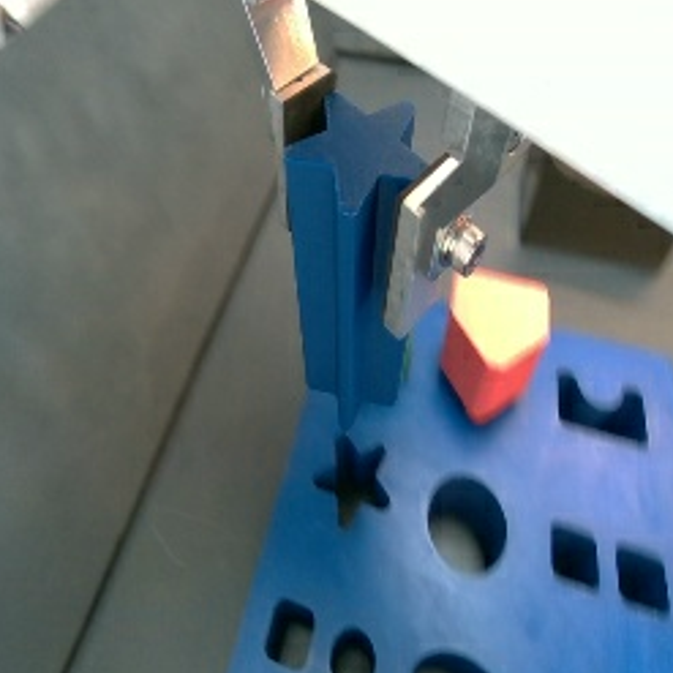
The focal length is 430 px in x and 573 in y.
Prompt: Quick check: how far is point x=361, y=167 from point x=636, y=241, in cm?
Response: 35.4

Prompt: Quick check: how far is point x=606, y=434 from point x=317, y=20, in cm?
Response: 49.4

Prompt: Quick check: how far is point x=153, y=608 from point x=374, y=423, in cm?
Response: 16.8

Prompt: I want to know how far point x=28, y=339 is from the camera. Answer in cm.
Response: 26.6

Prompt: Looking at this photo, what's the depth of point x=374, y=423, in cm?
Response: 27.0

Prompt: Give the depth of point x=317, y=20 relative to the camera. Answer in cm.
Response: 55.9

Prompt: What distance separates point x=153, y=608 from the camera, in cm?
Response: 26.9

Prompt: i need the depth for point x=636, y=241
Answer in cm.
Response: 37.4

